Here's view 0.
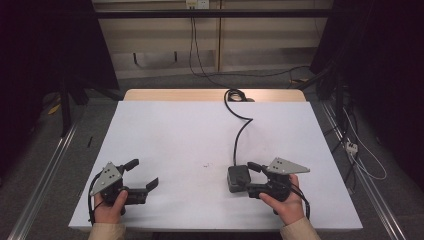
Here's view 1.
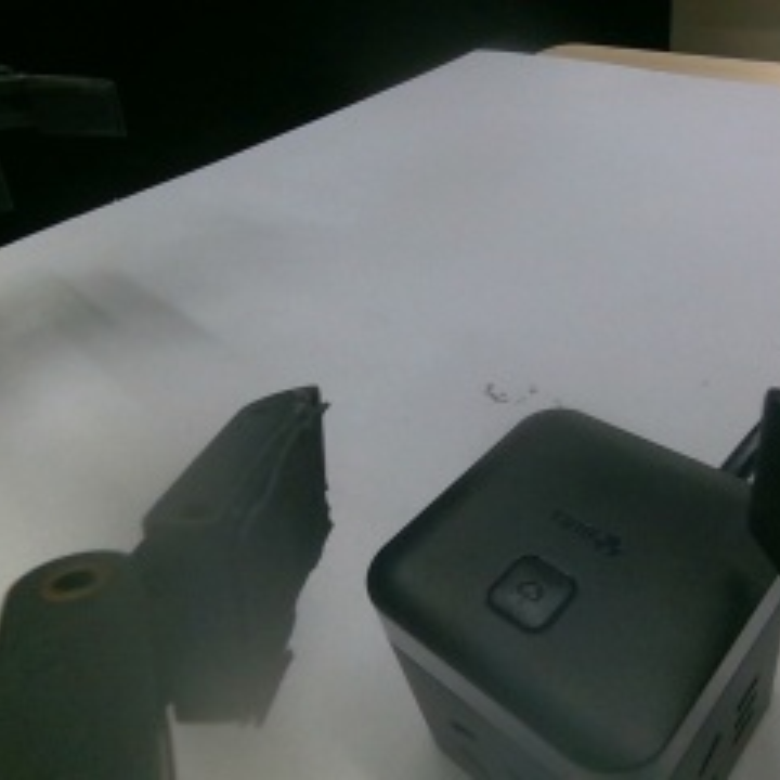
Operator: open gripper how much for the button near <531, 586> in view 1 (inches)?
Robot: Around 0.4 inches across.
